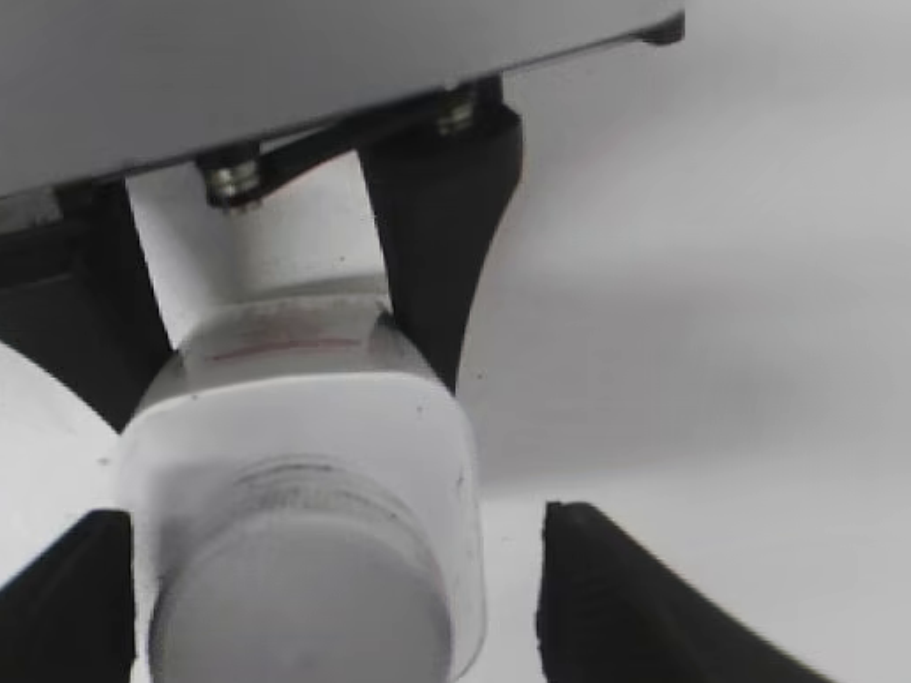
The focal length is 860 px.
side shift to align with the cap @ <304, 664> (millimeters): left: 5
